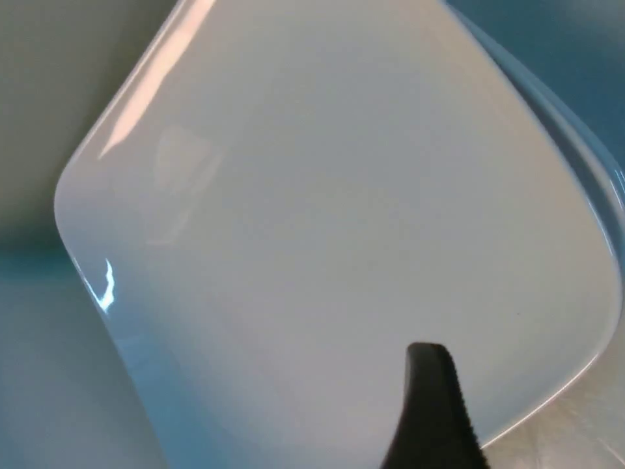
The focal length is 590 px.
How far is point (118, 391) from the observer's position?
0.329 metres

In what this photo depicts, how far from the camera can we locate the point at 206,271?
30.2 cm

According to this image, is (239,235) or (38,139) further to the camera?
(38,139)

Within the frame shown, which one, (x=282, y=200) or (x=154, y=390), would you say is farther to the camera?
(x=154, y=390)

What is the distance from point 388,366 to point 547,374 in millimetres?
62

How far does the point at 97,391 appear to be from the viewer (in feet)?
1.061

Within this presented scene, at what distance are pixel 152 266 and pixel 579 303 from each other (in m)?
0.212

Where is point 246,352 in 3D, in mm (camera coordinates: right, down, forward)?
(-32, 58, 288)

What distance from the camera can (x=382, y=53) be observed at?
0.770ft

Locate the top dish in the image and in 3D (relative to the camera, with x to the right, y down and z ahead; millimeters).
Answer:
(333, 228), at (9, -3, 257)

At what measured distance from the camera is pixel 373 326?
0.248 m

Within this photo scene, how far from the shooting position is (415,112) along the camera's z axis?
0.229 m

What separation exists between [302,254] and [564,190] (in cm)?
11.5

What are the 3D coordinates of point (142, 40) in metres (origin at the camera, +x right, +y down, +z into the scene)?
(-0.091, -0.104, 0.322)

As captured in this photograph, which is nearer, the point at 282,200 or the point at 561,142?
the point at 561,142

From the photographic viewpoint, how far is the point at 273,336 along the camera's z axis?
0.280 m

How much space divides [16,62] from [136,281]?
4.84 inches

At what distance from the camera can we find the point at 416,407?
9.8cm
